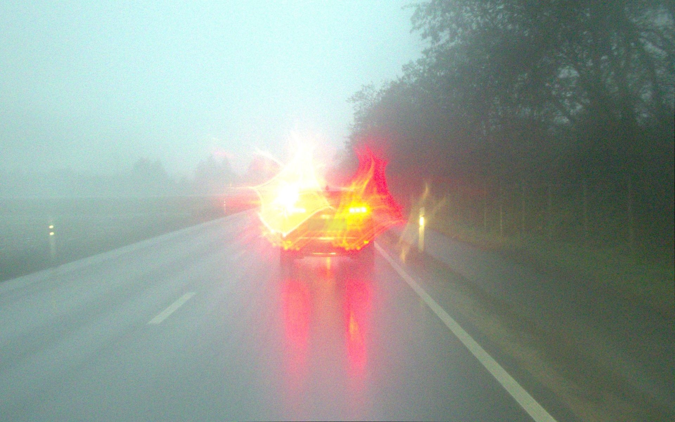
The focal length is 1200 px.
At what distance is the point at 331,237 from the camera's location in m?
21.2

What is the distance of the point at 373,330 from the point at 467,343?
896 centimetres

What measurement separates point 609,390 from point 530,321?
5304mm

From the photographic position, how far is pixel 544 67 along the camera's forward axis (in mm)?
34169

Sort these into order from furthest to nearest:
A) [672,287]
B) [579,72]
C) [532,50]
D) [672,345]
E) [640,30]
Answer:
[532,50]
[579,72]
[640,30]
[672,287]
[672,345]

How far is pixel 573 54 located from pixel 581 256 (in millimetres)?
8245

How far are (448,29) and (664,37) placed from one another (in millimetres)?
8986

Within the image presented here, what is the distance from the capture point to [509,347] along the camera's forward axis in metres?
12.3

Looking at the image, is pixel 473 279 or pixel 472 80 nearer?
pixel 473 279

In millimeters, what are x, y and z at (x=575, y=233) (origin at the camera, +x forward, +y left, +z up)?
(36151, -7202, -807)

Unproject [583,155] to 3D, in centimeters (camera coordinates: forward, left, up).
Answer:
(4066, -836, 172)

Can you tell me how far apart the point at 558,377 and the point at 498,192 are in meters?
43.2

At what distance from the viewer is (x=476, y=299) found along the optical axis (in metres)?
18.4

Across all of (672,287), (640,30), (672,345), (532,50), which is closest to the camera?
(672,345)

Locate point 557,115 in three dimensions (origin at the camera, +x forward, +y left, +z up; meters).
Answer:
(39.12, -7.22, 2.93)

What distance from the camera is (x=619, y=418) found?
28.9 ft

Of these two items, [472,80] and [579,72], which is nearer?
[579,72]

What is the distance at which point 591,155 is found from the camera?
135ft

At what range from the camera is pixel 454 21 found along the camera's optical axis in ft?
118

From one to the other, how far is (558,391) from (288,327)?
1179 cm

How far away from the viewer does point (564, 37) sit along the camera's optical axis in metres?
29.3

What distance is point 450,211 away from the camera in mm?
28282

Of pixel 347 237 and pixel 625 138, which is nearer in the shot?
pixel 347 237
